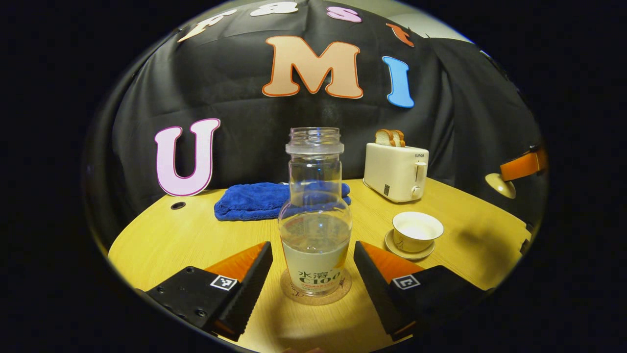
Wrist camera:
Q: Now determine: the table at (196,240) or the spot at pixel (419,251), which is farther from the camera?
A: table at (196,240)
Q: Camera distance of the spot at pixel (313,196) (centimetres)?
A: 9.9
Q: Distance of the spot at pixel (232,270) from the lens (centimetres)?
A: 8.4
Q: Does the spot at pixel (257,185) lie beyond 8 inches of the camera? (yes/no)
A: Yes
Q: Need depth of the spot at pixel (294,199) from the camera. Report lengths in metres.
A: 0.105
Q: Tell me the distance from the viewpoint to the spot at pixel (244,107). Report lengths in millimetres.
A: 417
